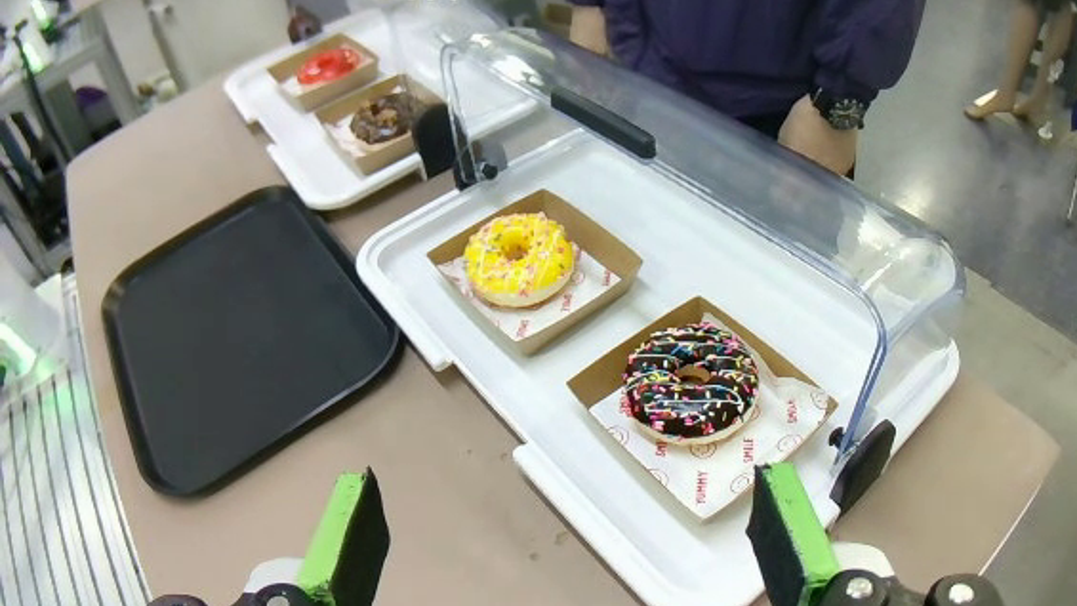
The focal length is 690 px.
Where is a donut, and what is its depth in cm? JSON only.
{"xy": [692, 376], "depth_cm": 45.9}
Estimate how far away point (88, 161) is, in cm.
84.0
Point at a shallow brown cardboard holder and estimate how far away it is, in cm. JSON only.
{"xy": [595, 242], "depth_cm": 59.5}
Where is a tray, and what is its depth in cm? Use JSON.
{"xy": [243, 328], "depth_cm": 57.6}
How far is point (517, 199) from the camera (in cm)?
67.1
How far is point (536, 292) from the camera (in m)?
0.546
